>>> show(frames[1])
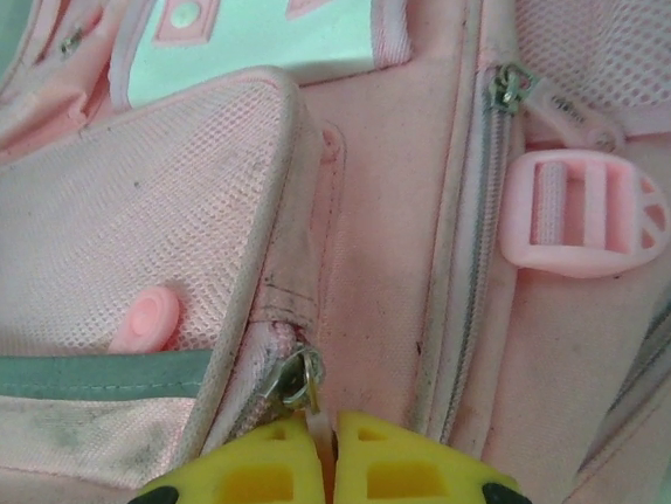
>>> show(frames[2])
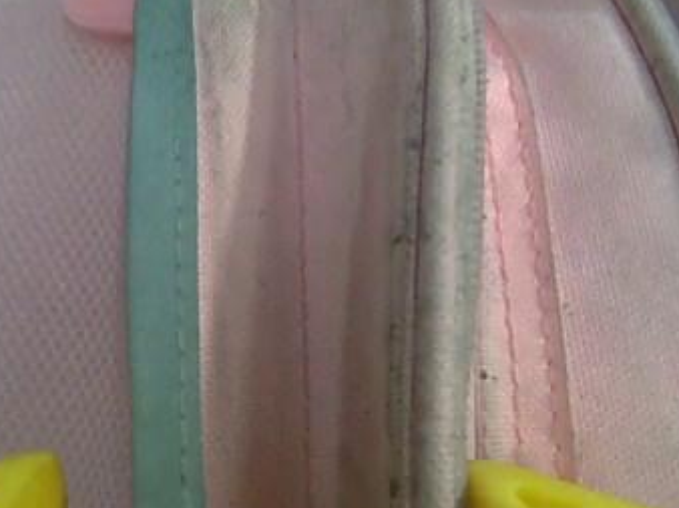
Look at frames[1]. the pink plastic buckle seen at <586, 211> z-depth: 12.0cm.
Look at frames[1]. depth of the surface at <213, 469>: 6.7cm.
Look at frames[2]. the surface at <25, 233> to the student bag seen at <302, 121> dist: 5.0cm.
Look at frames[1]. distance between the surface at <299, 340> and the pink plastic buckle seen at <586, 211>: 8.3cm.
